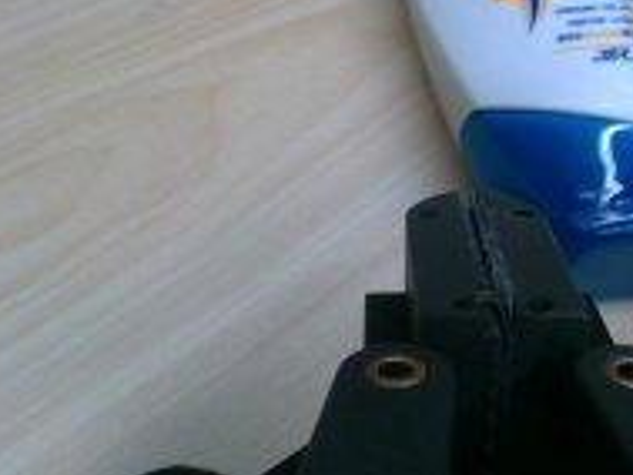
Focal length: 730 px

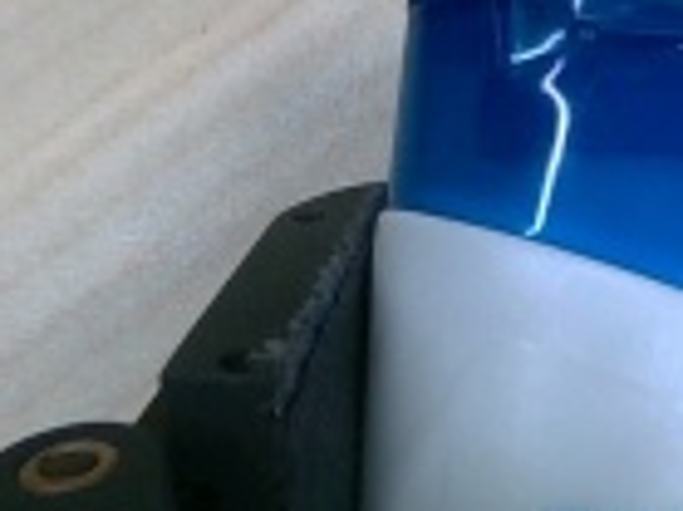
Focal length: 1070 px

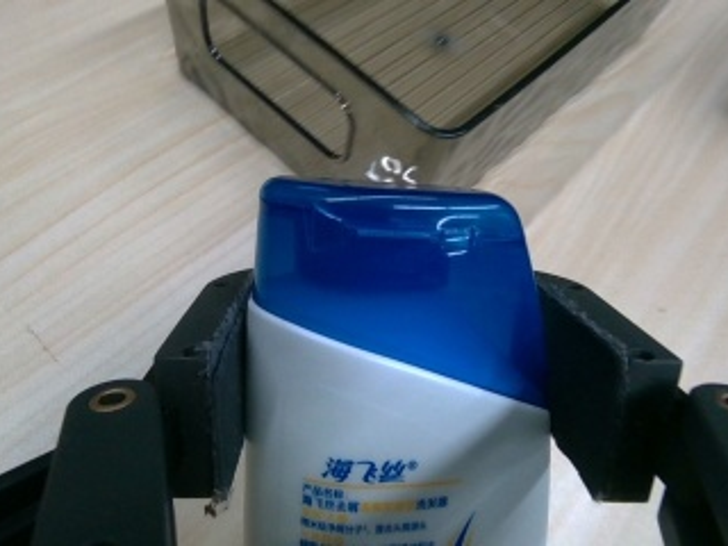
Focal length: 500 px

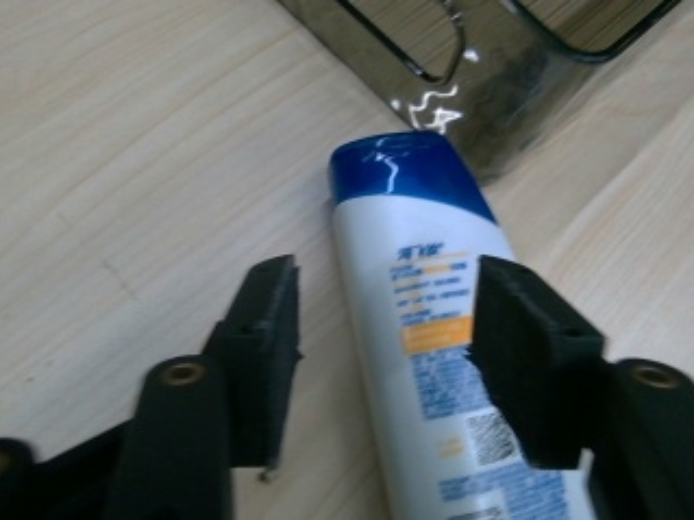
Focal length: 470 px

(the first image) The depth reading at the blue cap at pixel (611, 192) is 0.133 metres.
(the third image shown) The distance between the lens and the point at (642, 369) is 0.070 metres.
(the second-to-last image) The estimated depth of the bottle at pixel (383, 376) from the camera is 0.075 metres.
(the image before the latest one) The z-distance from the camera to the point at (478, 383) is 0.079 metres.
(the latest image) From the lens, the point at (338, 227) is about 0.154 metres away.
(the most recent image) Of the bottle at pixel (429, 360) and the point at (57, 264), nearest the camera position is the bottle at pixel (429, 360).
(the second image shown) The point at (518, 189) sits 0.079 metres from the camera.
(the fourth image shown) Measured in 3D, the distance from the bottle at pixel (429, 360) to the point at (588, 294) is 0.087 metres.
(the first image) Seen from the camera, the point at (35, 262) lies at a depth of 0.161 metres.
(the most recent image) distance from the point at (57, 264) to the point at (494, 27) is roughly 0.160 metres
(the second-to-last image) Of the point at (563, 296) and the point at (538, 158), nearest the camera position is the point at (563, 296).
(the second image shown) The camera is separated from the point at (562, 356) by 0.076 metres.
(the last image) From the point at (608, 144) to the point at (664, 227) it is 0.042 metres.
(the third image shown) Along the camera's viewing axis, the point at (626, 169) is 0.268 metres out.
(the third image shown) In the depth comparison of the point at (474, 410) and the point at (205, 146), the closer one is the point at (474, 410).
